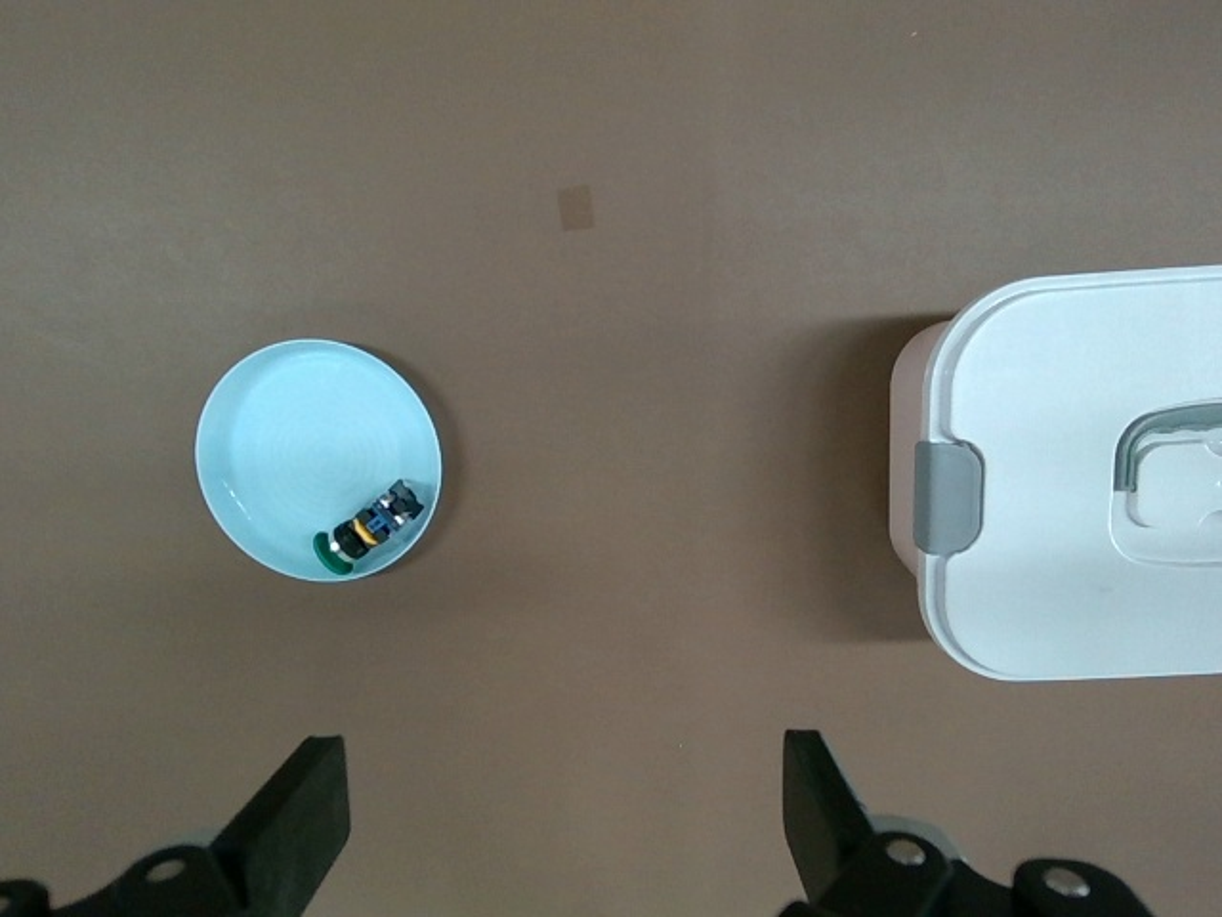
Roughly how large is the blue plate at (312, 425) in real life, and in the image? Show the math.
Actual span ≈ 18.5 cm
Edges: (197, 461), (440, 461)
Span in the image = 440 − 197 = 243 px
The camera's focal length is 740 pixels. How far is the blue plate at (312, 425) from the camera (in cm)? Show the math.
Depth = focal length × actual span ÷ span in the image = 740 × 18.5 ÷ 243 = 56.3 cm
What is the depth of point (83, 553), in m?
0.587
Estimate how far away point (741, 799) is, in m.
0.620
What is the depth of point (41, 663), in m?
0.604
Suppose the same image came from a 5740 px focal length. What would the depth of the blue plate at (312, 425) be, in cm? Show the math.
Depth = focal length × actual span ÷ span in the image = 5740 × 18.5 ÷ 243 = 437.0 cm
